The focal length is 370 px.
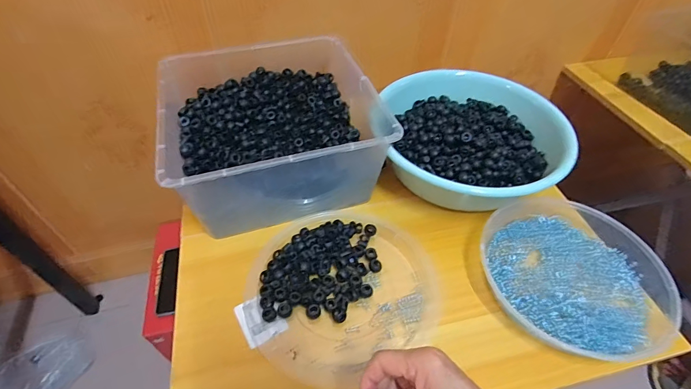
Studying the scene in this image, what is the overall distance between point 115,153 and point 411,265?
624 millimetres

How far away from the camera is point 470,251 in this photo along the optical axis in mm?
514

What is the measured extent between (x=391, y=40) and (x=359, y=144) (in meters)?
0.367

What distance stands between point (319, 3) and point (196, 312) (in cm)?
53.5

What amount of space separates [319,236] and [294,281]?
7.0cm

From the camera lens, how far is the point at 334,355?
41.7cm

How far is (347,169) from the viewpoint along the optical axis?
512mm

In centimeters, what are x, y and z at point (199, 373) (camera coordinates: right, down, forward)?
(-16.0, 19.5, 40.0)

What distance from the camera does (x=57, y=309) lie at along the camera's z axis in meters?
0.946

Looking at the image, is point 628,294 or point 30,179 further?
point 30,179

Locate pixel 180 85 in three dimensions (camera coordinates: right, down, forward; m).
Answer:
(-0.267, -0.177, 0.592)

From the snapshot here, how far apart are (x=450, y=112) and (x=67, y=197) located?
31.27 inches

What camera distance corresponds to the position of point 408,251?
510 millimetres

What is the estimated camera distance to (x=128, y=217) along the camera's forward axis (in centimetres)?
84.7

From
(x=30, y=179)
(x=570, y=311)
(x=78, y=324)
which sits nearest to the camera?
(x=570, y=311)

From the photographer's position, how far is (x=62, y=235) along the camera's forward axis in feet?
2.777

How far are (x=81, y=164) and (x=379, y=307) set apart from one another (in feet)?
2.159

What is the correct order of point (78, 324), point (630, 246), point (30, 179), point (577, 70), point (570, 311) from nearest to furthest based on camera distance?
point (570, 311)
point (630, 246)
point (30, 179)
point (577, 70)
point (78, 324)

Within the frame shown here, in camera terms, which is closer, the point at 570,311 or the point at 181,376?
the point at 181,376

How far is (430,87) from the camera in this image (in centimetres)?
66.0

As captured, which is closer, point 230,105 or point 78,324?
point 230,105

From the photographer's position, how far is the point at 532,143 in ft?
2.004

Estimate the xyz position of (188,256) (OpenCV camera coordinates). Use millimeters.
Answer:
(-210, 83, 490)
